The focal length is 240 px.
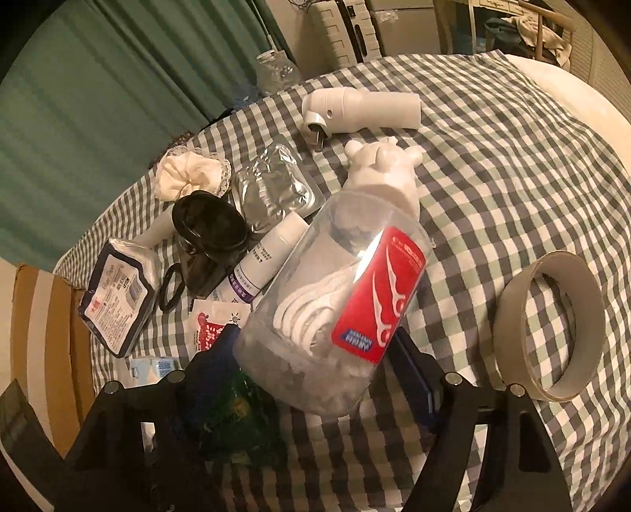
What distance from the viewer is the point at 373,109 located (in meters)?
0.156

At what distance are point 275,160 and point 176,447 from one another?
7.62 inches

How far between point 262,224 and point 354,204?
9.0 cm

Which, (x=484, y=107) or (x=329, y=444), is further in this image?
(x=484, y=107)

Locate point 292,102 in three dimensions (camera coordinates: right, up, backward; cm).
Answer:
(-2.5, 17.0, -21.7)

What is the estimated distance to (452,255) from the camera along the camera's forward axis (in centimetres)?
11.4

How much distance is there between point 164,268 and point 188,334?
0.076m

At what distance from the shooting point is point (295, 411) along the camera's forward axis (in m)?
0.117

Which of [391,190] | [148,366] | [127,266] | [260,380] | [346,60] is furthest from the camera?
[346,60]

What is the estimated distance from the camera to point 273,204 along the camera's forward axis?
17.1cm

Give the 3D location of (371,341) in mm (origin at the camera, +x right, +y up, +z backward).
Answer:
(20, -29, -84)

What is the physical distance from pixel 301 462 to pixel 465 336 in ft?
0.365

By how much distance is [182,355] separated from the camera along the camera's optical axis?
159mm

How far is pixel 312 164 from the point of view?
18.1 centimetres

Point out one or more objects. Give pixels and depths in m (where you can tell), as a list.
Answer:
- white scrunchie (189, 173): 0.187 m
- foil pack (272, 185): 0.177 m
- white hair dryer (363, 108): 0.157 m
- tape roll (552, 327)
- white tube (272, 256): 0.146 m

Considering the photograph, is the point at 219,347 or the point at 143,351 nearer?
the point at 219,347

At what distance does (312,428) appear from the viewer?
110 millimetres

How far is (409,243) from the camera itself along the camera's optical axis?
0.299 feet
